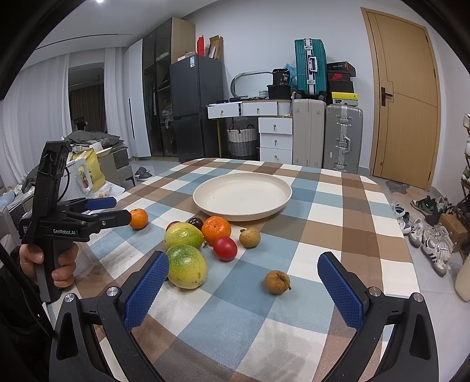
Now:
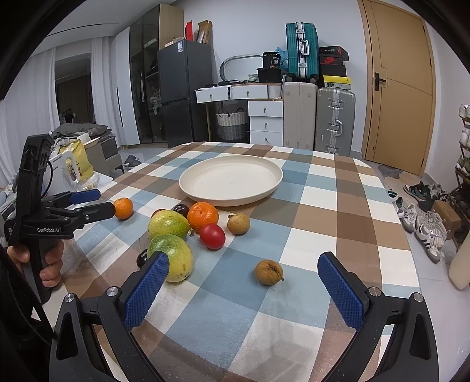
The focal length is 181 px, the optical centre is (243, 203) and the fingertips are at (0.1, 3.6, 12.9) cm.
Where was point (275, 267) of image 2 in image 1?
[283, 277]
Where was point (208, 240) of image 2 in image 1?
[221, 252]
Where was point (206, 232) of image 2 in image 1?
[219, 244]
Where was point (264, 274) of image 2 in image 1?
[272, 283]
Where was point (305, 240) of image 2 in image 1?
[311, 254]
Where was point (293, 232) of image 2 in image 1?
[300, 247]
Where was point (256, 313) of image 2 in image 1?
[264, 319]
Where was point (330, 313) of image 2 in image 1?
[333, 320]
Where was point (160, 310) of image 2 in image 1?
[172, 314]
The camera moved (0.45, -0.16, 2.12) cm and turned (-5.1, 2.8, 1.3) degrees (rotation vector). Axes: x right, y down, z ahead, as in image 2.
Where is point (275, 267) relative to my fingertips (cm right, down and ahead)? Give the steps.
In image 1: (283, 277)
Lens distortion: too large to triangulate
Estimated depth ≈ 19.2 cm
Right of the camera ≈ 3.6 cm
Down from the camera ≈ 7.2 cm
Offset = (right, down, depth) - fingertips = (3.6, 7.2, 19.2) - (0.1, 3.6, 12.9) = (3.5, 3.6, 6.3) cm
Is that point where the fingertips would close? no
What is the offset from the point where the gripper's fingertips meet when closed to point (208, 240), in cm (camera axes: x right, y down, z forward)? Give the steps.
In image 1: (221, 252)
Lens distortion: small
Without the rotation = (221, 252) rotated by (5.1, -2.8, -1.3) degrees = (213, 236)
Shift in x = 213 - 208 = 5 px, too small to triangulate
Estimated depth ≈ 24.5 cm
Right of the camera ≈ -5.0 cm
Down from the camera ≈ 5.2 cm
Offset = (right, down, depth) - fingertips = (-5.0, 5.2, 24.5) - (0.1, 3.6, 12.9) = (-5.1, 1.6, 11.6) cm
Is that point where the fingertips would close? no
